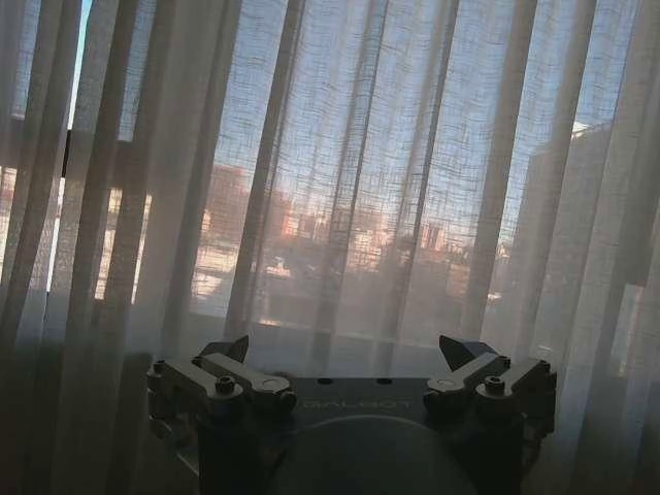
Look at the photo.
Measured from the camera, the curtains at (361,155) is forty-three inches away.
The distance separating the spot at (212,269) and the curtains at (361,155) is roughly twenty inches.
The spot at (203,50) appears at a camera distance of forty inches.
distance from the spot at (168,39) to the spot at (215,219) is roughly eighteen inches
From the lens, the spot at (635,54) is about forty-six inches away.
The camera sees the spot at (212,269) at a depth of forty-one inches.
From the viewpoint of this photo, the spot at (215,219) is forty-one inches away.
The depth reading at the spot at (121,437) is forty inches.
